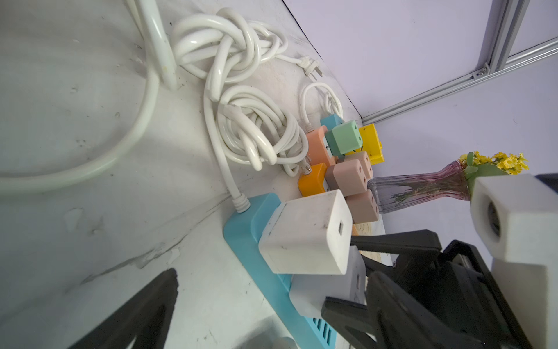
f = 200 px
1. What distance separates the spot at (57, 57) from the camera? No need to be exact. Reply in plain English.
Close to 11 cm.
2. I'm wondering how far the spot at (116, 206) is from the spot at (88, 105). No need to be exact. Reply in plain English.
The distance is about 6 cm.
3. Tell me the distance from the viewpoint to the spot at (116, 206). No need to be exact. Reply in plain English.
The depth is 11 cm.
